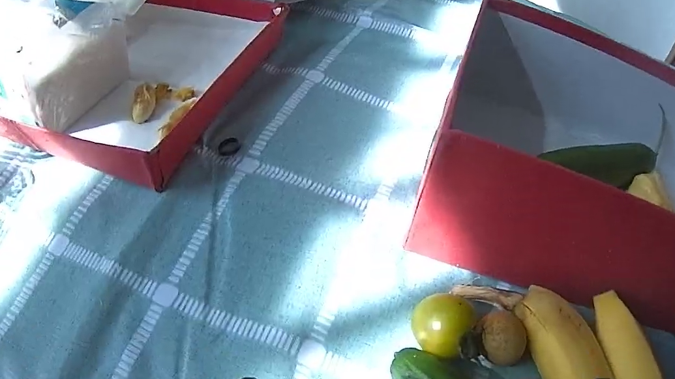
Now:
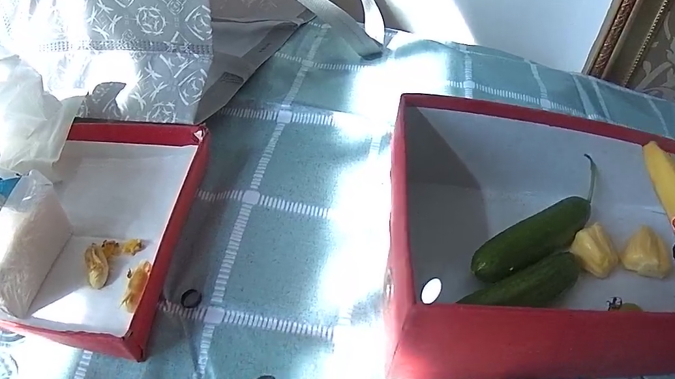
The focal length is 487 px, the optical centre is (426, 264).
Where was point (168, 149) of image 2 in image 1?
[243, 22]
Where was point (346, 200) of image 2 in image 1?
[408, 98]
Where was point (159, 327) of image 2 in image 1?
[188, 165]
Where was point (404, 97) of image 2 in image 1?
[486, 0]
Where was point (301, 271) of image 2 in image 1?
[348, 145]
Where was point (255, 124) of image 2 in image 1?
[334, 23]
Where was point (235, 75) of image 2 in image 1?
out of view
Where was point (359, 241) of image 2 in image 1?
[414, 133]
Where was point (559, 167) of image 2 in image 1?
[630, 112]
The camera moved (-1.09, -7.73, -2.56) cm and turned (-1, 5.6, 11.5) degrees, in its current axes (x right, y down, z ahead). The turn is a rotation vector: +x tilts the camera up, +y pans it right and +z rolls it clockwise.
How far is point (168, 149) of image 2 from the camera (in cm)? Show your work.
Match in image 1: (243, 22)
Lens distortion: too large to triangulate
Depth ≈ 36.4 cm
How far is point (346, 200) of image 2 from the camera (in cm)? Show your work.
Match in image 1: (408, 98)
Lens distortion: too large to triangulate
Depth ≈ 38.9 cm
